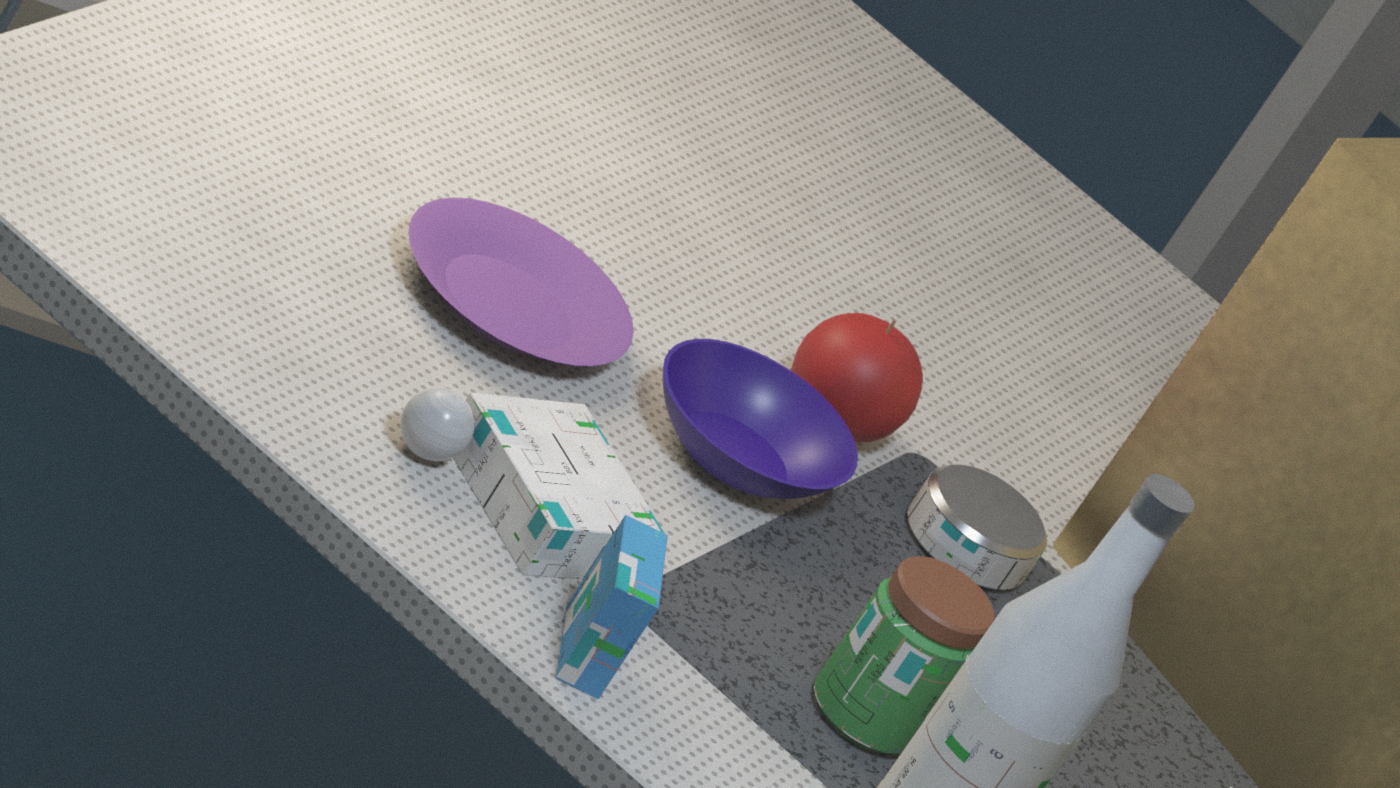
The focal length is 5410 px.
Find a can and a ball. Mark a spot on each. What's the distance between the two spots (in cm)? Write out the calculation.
Can: at (977, 526), depth ≈ 332.4 cm
Ball: at (437, 424), depth ≈ 310.8 cm
Offset in the image plane ≈ 32.8 cm
Depth offset = 332.4 - 310.8 = 21.6 cm
Straight-line distance = sqrt(offset in the image plane^2 + depth offset^2) = sqrt(32.8^2 + 21.6^2) = 39.3 cm
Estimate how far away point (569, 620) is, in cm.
306.3
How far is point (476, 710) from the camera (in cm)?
435.8
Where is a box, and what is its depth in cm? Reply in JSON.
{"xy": [548, 482], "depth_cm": 311.0}
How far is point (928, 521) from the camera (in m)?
3.332
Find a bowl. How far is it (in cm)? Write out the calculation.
Position in the image: (755, 421)
Edges: (663, 369), (847, 480)
Apparent size = sqrt((847 - 663)^2 + (480 - 369)^2) = 215 px
Actual size ≈ 13.1 cm
Depth = focal length * actual size / apparent size = 5410 * 13.1 / 215 = 329.6 cm
